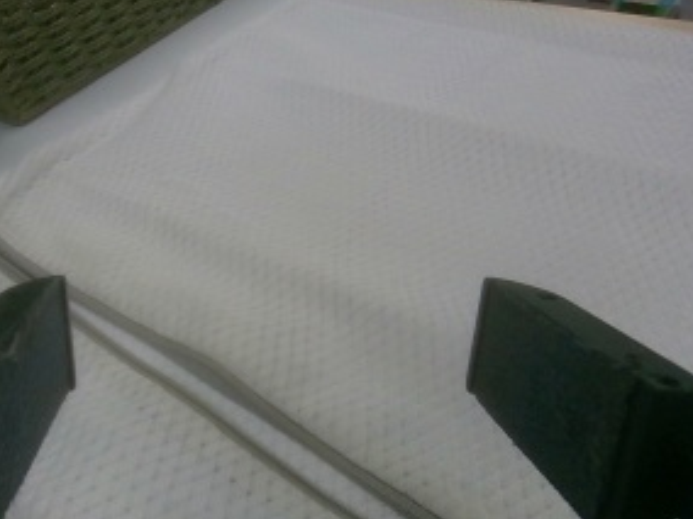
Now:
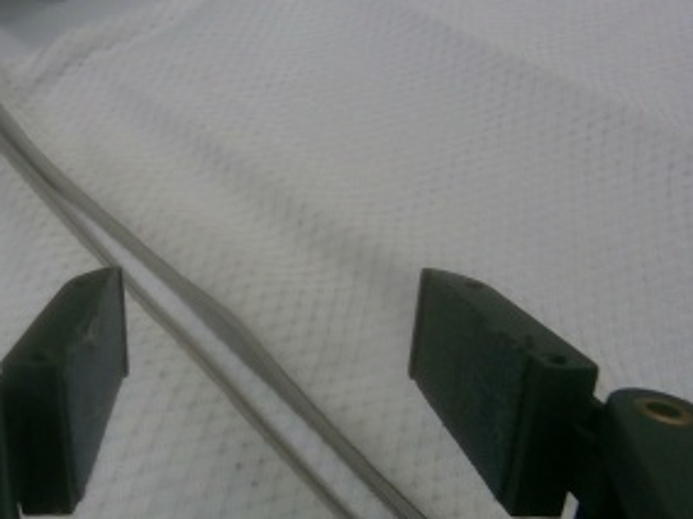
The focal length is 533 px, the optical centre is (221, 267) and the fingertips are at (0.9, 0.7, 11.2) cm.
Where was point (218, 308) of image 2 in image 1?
[197, 355]
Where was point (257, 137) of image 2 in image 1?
[208, 210]
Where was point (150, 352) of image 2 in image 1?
[140, 400]
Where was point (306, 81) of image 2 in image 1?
[241, 157]
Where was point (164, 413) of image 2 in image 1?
[161, 448]
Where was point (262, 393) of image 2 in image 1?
[244, 418]
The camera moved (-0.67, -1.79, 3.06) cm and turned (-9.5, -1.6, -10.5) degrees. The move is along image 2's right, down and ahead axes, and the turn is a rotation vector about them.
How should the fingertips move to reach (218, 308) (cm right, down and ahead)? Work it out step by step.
In image 1: (197, 355)
Lens distortion: small
Corrected for the turn = (197, 355) rotated by (9.5, 1.6, 10.5) degrees = (205, 262)
Shift in y = 262 - 308 = -46 px
Pixels from centre = 262 - 267 = -5 px
Depth = (focal length × move down - pixels from centre × move ahead) / shift = (533 × (-1.79) - (-5) × 3.06) / (-46) = (-954.07 - (-15.3)) / (-46) = -938.77 / (-46) = 20.4 cm
Right of the camera = (x - centre x) × depth / focal length = (218 - 221) × 20.4 / 533 = -0.1 cm
Down from the camera = (y - centre y) × depth / focal length = (308 - 267) × 20.4 / 533 = 1.6 cm
Offset = (right, down, depth) - fingertips = (-0.1, 1.6, 20.4) - (0.9, 0.7, 11.2) = (-1.0, 0.9, 9.2) cm
Between the fingers? no
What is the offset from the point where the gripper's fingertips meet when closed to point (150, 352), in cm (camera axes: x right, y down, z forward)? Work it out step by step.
In image 1: (140, 400)
Lens distortion: small
Corrected for the turn = (140, 400) rotated by (9.5, 1.6, 10.5) degrees = (143, 294)
Shift in y = 294 - 352 = -58 px
Pixels from centre = 294 - 267 = 27 px
Depth = (focal length × move down - pixels from centre × move ahead) / shift = (533 × (-1.79) - 27 × 3.06) / (-58) = (-954.07 - 82.62) / (-58) = -1036.69 / (-58) = 17.9 cm
Right of the camera = (x - centre x) × depth / focal length = (150 - 221) × 17.9 / 533 = -2.4 cm
Down from the camera = (y - centre y) × depth / focal length = (352 - 267) × 17.9 / 533 = 2.9 cm
Offset = (right, down, depth) - fingertips = (-2.4, 2.9, 17.9) - (0.9, 0.7, 11.2) = (-3.3, 2.2, 6.7) cm
Between the fingers? no
